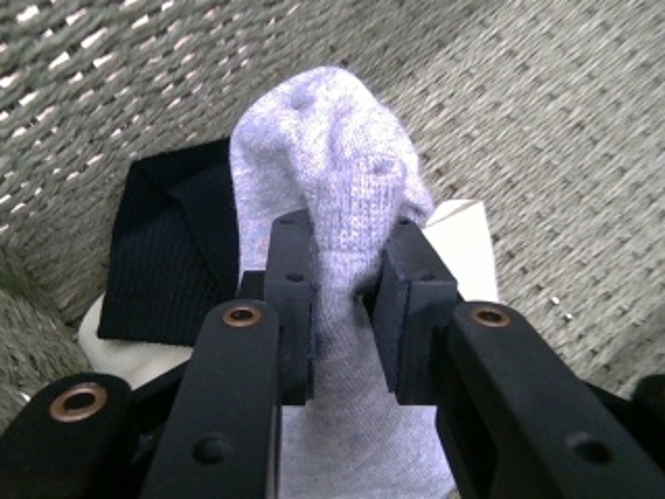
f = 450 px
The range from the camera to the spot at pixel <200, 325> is 17.1cm.
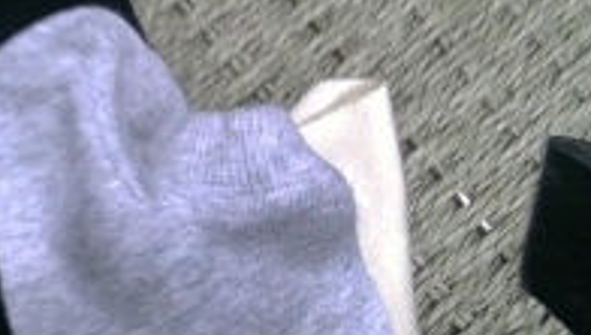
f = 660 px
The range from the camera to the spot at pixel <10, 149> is 13.0cm.
